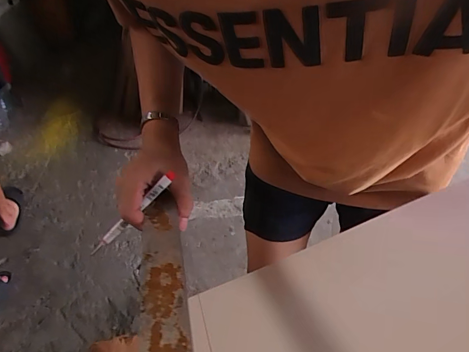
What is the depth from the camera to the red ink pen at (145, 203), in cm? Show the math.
Edge pixels: (172, 172), (91, 253)
Real span across the view ~ 12.6 cm
Span in the image = sqrt((172 - 91)**2 + (253 - 172)**2) = 115 px
Focal length ~ 360 px
Distance = focal length * real span / span in the image = 360 * 12.6 / 115 = 39.4 cm
